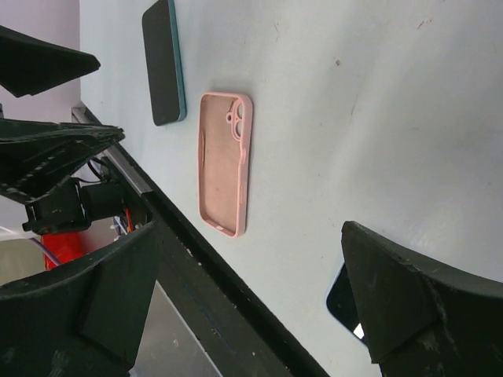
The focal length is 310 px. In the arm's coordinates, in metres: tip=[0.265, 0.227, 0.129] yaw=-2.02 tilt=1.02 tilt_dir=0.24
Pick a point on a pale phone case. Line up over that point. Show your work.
Pale phone case: pixel (225, 113)
Spot straight below the gripper: (364, 194)
Error right in the picture ≈ -0.152 m
Error up in the picture ≈ 0.068 m
Picture right, in the arm's axes = (cos(yaw), sin(yaw)) = (cos(-2.02), sin(-2.02)) = (-0.434, -0.901)
Picture up, in the arm's axes = (-sin(yaw), cos(yaw)) = (0.901, -0.434)
Move = error right × picture right + error up × picture up = -0.152 × (-0.434, -0.901) + 0.068 × (0.901, -0.434) = (0.127, 0.107) m
New position = tip + move = (0.265, 0.227) + (0.127, 0.107) = (0.392, 0.334) m
Length of the move = √(0.127² + 0.107²) = 0.166 m
Lined up to begin with (within 0.02 m)? 0.166 ≥ 0.02, so no
